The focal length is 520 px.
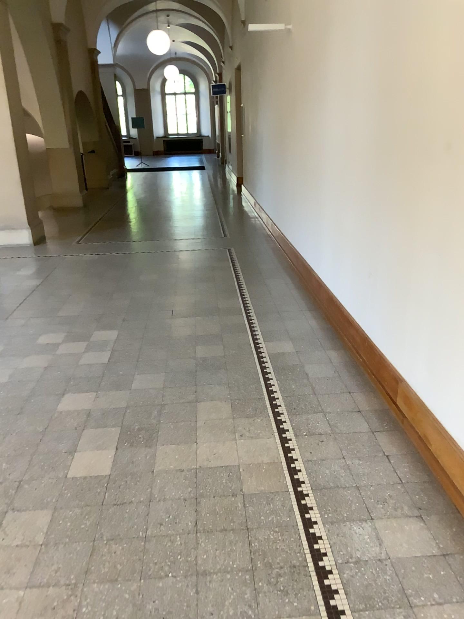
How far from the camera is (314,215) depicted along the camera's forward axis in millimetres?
4551

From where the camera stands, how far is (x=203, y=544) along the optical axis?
6.47 feet

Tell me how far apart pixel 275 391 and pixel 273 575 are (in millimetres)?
1325

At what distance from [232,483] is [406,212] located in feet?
5.09

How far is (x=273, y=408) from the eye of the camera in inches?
114

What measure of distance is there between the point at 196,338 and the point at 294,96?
8.63 ft

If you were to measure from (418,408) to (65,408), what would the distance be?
1.91 metres

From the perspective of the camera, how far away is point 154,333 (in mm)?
3973

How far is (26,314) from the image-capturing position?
177 inches

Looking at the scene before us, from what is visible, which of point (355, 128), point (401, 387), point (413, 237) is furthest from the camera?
point (355, 128)

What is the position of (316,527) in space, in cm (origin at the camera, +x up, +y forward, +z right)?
(-88, 203, 34)

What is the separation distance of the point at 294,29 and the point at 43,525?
4.60 m

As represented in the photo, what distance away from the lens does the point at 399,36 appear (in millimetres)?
2516

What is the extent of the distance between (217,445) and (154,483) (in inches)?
15.7

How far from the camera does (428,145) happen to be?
7.53ft

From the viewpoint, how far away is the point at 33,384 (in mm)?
3248

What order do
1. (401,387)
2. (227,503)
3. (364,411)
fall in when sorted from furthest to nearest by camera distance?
(364,411) → (401,387) → (227,503)

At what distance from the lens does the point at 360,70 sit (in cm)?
314

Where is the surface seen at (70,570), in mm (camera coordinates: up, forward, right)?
(-973, 1874, -585)

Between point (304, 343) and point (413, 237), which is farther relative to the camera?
point (304, 343)

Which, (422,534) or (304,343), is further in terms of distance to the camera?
(304,343)

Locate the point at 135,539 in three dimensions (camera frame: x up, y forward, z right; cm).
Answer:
(-92, 200, -37)

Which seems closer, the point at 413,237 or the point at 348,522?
the point at 348,522
